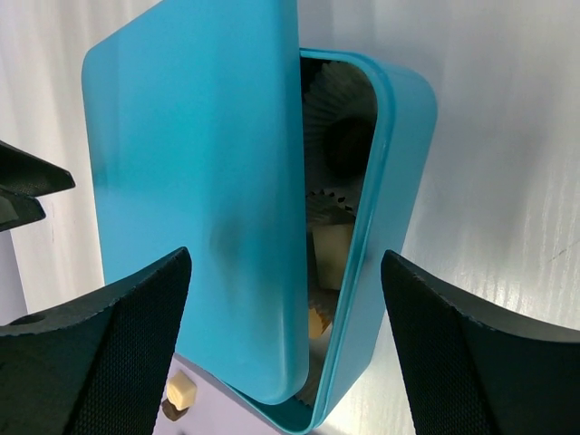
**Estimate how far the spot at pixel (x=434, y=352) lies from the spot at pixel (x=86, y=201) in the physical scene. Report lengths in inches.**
My estimate is 16.2 in.

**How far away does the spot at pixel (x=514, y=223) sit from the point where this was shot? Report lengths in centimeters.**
Somewhere near 15.1 cm.

